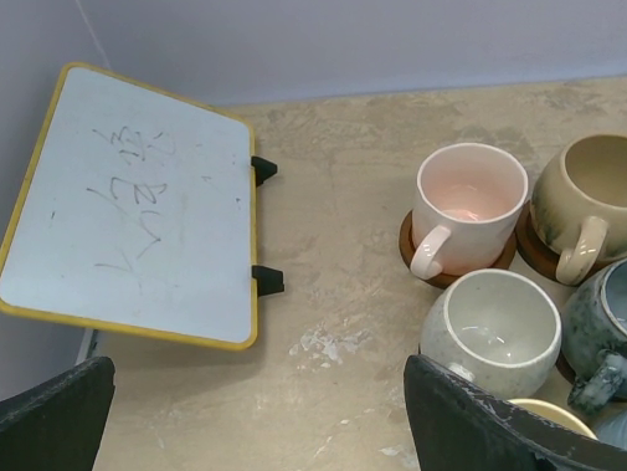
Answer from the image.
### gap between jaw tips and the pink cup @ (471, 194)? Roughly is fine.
36 cm

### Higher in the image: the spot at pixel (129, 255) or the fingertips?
the spot at pixel (129, 255)

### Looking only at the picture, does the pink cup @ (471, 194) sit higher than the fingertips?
yes

